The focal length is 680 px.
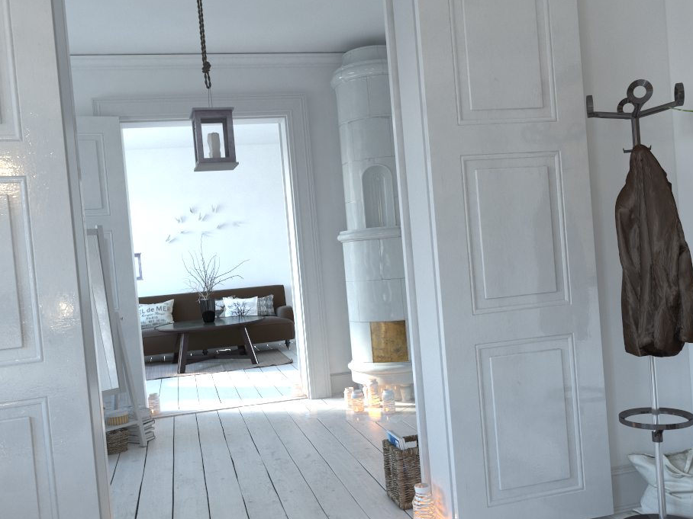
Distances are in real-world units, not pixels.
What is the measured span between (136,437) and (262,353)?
4.09 metres

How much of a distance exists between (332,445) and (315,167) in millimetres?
2429

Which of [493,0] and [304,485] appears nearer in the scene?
[493,0]

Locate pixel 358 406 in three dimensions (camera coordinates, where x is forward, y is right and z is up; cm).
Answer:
(484, 8, -106)

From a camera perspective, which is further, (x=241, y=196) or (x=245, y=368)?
(x=241, y=196)

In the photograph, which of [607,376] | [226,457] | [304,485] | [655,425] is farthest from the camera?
[226,457]

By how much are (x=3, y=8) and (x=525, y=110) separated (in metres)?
1.86

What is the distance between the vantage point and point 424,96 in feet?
8.31

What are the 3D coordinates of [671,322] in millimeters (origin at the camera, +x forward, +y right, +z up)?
(2298, 1101, -215)

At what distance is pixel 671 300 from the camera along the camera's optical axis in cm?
228

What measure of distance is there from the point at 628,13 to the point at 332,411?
3.32 metres

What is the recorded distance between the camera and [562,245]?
2.66 metres

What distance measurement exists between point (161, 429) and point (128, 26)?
2830 mm

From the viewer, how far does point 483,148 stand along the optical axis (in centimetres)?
258

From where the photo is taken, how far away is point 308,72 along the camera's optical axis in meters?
5.61

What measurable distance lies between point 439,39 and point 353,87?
2721 mm

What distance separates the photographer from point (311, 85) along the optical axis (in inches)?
221

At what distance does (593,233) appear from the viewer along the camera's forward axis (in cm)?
269

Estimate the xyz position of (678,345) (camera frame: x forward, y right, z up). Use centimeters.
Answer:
(235, 115, -30)

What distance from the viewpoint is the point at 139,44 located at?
4973 mm

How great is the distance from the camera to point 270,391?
6.01 meters

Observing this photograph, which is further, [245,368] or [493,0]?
[245,368]

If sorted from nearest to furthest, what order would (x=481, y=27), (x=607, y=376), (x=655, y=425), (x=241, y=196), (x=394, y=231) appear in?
(x=655, y=425) → (x=481, y=27) → (x=607, y=376) → (x=394, y=231) → (x=241, y=196)
